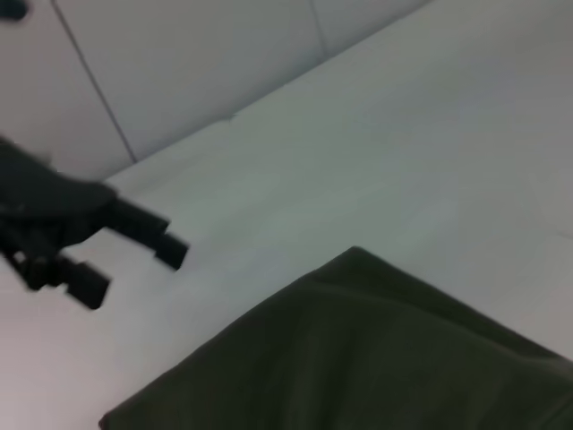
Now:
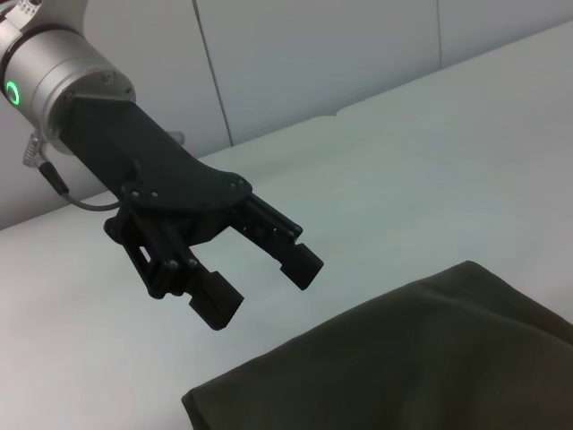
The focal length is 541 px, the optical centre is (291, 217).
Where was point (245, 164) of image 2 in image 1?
[147, 179]
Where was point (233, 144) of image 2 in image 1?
[136, 161]
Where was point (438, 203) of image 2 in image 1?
[326, 196]
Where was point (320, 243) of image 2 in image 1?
[221, 250]
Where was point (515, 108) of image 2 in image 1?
[392, 93]
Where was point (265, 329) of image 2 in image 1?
[173, 344]
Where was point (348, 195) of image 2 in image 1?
[246, 199]
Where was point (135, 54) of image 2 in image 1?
[15, 85]
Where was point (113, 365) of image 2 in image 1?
[29, 405]
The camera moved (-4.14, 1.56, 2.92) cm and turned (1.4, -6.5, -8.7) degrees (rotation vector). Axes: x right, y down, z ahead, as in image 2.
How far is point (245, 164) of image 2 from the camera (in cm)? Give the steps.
Same point in image 1: (147, 179)
Lens distortion: small
Corrected for the turn = (147, 179) rotated by (-1.4, 6.5, 8.7) degrees = (217, 177)
Parallax in x = 217 - 245 = -28 px
Pixels from centre = 217 - 291 = -74 px
Depth = (focal length × move right - pixels from centre × move ahead) / parallax = (541 × (-4.14) - (-74) × 2.92) / (-28) = (-2239.74 - (-216.08)) / (-28) = -2023.66 / (-28) = 72.3 cm
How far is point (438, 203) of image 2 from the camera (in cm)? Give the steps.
Same point in image 1: (326, 196)
Lens distortion: small
Corrected for the turn = (326, 196) rotated by (-1.4, 6.5, 8.7) degrees = (390, 219)
Parallax in x = 390 - 438 = -48 px
Pixels from centre = 390 - 291 = 99 px
Depth = (focal length × move right - pixels from centre × move ahead) / parallax = (541 × (-4.14) - 99 × 2.92) / (-48) = (-2239.74 - 289.08) / (-48) = -2528.82 / (-48) = 52.7 cm
